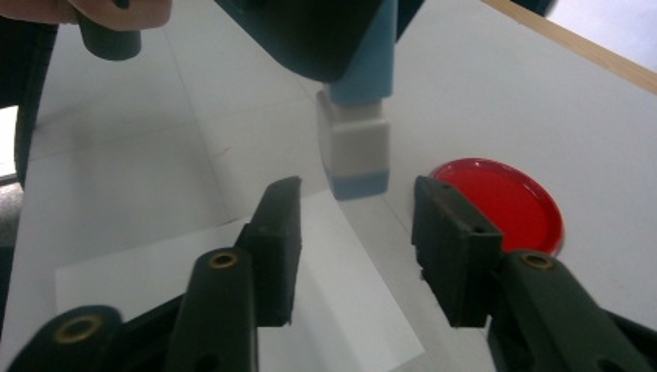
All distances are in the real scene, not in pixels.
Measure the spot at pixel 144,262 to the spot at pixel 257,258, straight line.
Straight line: 13.2 cm.
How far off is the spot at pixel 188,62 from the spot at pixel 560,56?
It's about 37.2 cm.
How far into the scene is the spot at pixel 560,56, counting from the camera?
Maybe 34.7 cm.
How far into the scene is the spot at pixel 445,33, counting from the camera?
Roughly 37.0 cm from the viewpoint.
